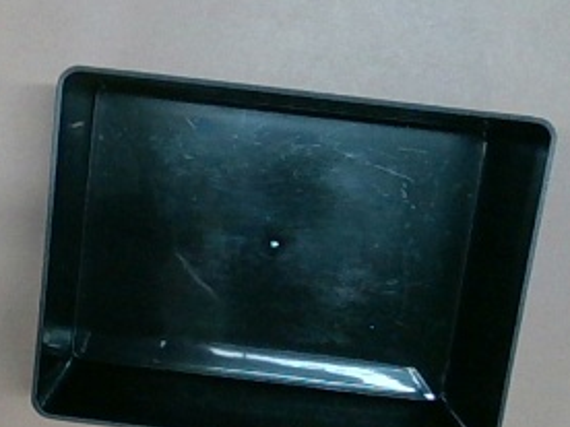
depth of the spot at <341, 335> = 644 mm
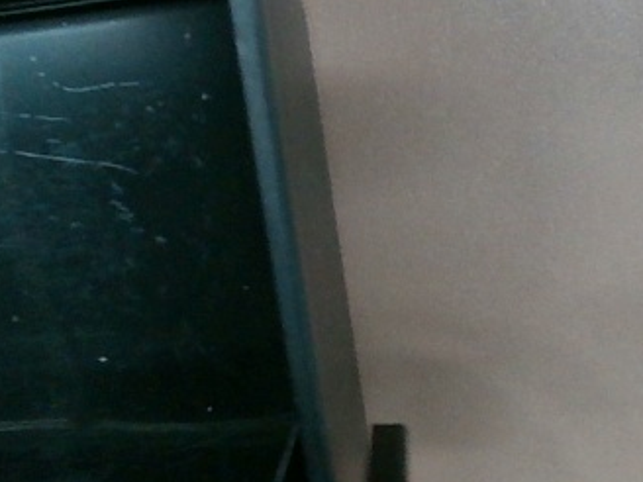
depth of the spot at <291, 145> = 118 mm
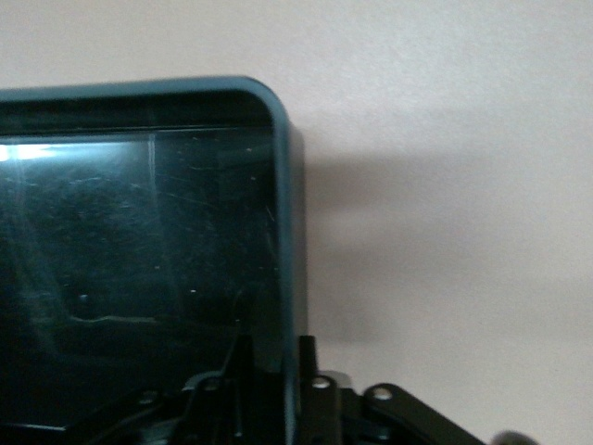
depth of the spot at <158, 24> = 186 mm
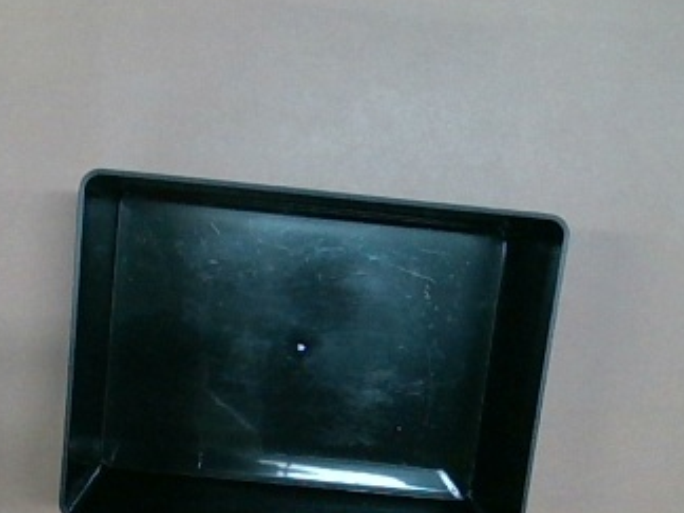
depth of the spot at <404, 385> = 649 mm
